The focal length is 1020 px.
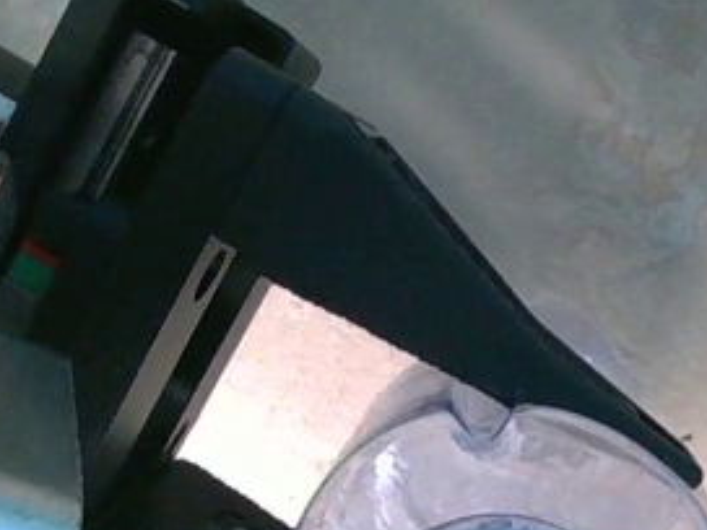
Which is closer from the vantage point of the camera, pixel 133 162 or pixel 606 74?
pixel 133 162

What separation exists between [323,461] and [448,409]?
16.4 centimetres

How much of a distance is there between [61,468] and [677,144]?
21.8 centimetres

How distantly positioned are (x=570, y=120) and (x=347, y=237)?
0.16 m

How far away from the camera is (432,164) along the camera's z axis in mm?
275

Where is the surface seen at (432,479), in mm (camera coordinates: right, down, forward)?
(9, 25, 118)

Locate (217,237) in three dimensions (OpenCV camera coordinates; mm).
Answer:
(-16, -3, 126)

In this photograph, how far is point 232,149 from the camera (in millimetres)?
122

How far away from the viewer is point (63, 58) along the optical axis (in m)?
0.13

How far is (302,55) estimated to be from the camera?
0.564 feet

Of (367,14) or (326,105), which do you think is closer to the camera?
(326,105)

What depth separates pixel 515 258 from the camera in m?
0.27

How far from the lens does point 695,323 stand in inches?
10.26

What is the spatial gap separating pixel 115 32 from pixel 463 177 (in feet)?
0.52

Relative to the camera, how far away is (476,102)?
0.892 ft

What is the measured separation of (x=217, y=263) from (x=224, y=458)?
0.539 feet

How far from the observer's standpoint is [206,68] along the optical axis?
0.424 ft

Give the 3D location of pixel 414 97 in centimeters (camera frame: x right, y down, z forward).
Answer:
(1.7, -4.5, 27.5)

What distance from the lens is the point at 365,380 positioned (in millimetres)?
279

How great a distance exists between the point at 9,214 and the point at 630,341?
21.6cm

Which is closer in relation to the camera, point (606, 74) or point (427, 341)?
point (427, 341)
